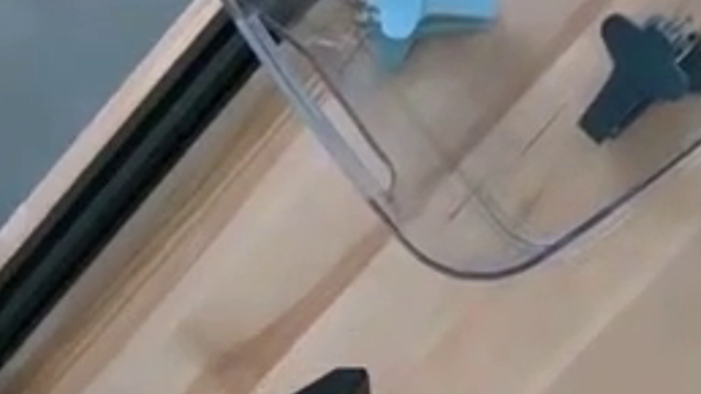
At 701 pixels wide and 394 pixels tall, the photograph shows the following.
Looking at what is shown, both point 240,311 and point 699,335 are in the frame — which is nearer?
point 699,335

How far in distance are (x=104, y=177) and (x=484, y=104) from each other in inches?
6.53

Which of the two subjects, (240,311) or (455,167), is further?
(240,311)

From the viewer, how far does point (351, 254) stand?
374 mm

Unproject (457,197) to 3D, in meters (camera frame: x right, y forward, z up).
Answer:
(0.045, 0.360, 0.000)

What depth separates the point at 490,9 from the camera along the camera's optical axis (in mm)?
345

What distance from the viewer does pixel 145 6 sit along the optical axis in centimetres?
145.5

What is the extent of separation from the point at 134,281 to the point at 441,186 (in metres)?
0.146

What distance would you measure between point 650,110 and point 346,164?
0.419 feet

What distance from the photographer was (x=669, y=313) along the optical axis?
321 mm

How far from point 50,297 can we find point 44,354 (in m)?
0.027

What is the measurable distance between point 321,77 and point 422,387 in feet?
0.452

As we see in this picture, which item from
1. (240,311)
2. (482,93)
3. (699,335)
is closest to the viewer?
(699,335)

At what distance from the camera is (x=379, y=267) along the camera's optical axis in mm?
369

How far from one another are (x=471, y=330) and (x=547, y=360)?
0.033m

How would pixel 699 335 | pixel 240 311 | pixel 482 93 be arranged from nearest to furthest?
pixel 699 335
pixel 482 93
pixel 240 311

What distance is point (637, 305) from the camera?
0.327m

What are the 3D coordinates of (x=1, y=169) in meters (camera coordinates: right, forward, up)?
(-0.540, 1.524, 0.037)

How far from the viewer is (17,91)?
5.018ft

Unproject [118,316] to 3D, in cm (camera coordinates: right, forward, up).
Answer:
(-10.0, 41.2, -5.4)

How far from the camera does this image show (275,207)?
1.279 feet

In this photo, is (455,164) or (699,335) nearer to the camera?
(699,335)

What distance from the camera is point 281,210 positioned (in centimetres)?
38.9
